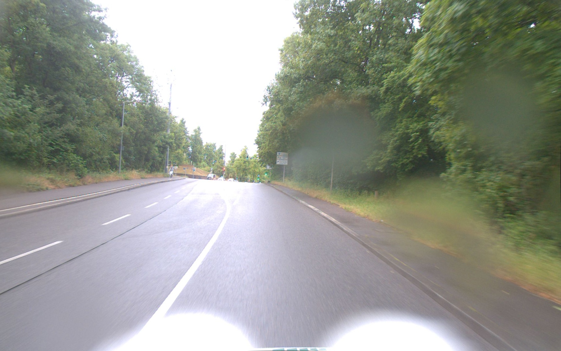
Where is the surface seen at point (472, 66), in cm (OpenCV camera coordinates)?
(379, -205, 956)

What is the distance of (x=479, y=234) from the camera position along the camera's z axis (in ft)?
31.0

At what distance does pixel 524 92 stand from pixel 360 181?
61.3ft

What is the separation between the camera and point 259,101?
97.8 feet

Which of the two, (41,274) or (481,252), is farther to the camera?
(481,252)

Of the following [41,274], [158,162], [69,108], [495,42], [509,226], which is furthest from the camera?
[158,162]

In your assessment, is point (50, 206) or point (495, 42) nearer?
point (495, 42)

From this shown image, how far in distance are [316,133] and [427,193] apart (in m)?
8.09

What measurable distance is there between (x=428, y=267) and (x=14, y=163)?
27.7 meters

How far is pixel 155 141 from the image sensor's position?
6476 centimetres

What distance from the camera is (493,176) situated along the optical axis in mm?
10333

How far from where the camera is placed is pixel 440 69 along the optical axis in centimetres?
1002

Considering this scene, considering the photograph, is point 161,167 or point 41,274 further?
point 161,167

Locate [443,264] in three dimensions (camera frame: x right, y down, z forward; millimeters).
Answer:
(2556, 1414, 7605)

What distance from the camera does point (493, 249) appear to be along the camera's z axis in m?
7.55

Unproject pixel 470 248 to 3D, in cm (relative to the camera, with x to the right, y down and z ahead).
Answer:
(339, 133, 863)

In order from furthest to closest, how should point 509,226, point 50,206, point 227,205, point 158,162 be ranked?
point 158,162 > point 227,205 > point 50,206 > point 509,226

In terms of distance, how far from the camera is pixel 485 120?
37.1 feet

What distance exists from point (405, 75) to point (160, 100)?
5479cm

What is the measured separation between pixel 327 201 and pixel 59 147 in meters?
19.5

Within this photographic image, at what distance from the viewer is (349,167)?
27.6 meters

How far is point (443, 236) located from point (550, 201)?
6.83ft

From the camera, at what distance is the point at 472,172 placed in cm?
1180
